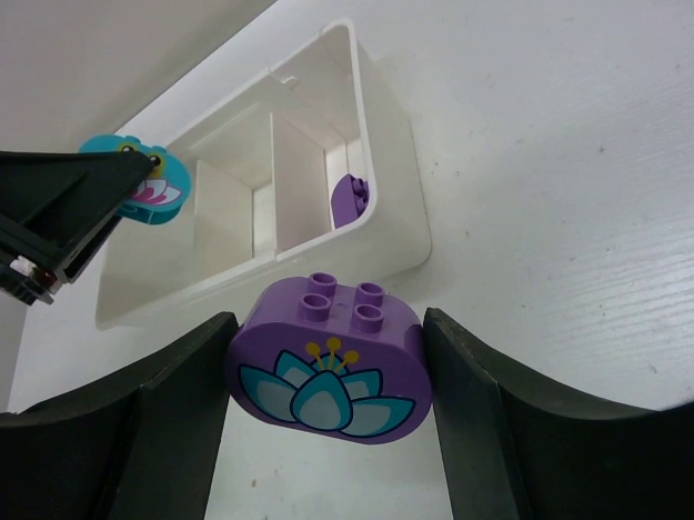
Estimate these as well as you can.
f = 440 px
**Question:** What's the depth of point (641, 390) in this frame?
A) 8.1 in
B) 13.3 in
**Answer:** A

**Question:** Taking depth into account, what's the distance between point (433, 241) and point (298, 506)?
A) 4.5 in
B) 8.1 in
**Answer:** B

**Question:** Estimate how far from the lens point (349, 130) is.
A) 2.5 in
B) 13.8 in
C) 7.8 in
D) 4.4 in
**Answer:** B

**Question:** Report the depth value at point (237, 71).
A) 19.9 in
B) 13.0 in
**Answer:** A

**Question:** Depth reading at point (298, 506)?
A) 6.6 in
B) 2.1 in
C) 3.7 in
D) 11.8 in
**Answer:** D

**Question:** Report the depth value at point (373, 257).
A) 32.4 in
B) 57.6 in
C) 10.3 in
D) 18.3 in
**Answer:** C

